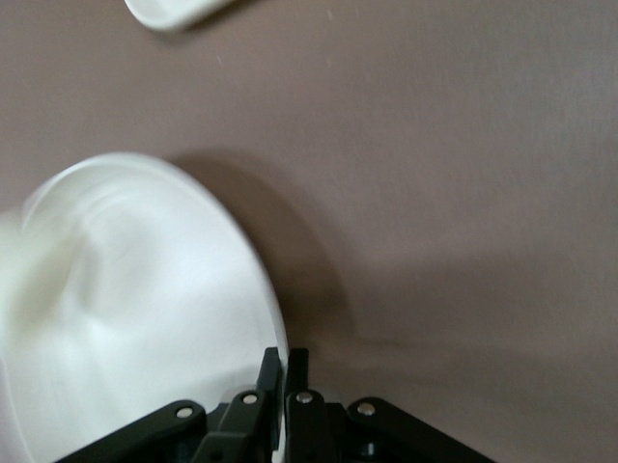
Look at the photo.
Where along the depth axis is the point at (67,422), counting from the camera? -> Looks like 22.8 centimetres.
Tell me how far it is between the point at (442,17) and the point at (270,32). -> Roughly 7.8 centimetres in a straight line.
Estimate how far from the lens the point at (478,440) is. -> Roughly 15.3 centimetres.
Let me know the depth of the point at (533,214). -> That's 13.7 centimetres.
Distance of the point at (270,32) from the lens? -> 17.6 centimetres, roughly.
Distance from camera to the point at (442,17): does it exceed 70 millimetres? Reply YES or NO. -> YES
